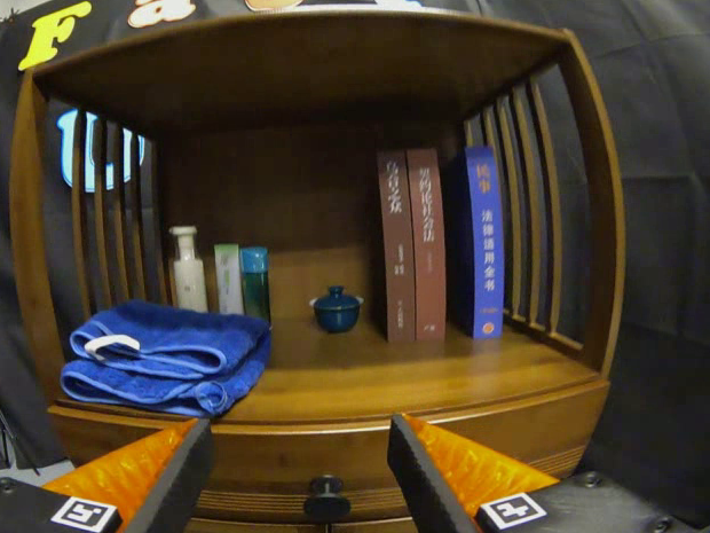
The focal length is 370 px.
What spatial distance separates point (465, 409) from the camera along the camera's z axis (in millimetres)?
275

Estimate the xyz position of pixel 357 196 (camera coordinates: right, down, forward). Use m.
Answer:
(0.007, -0.131, 0.607)

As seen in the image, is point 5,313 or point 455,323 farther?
point 5,313

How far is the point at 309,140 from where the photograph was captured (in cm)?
59.1

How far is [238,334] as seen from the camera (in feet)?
1.109

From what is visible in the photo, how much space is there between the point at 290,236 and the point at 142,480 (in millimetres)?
542

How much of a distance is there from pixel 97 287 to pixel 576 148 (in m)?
1.147

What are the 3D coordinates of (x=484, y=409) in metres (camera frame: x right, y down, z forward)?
(0.110, 0.131, 0.272)

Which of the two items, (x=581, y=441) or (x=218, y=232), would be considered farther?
(x=218, y=232)

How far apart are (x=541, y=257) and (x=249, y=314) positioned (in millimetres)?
400

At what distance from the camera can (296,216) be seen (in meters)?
0.602

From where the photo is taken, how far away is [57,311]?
0.865 m

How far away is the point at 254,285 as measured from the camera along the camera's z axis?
496 millimetres

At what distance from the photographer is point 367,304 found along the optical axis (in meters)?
0.624

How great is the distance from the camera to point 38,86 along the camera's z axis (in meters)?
0.226

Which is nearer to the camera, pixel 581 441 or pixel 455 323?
pixel 581 441

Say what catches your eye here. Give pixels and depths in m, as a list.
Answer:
- drawer (245, 481): 0.256 m
- wooden cabinet (596, 189): 0.295 m
- desk (407, 367): 0.375 m

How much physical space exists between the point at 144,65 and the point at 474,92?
413mm
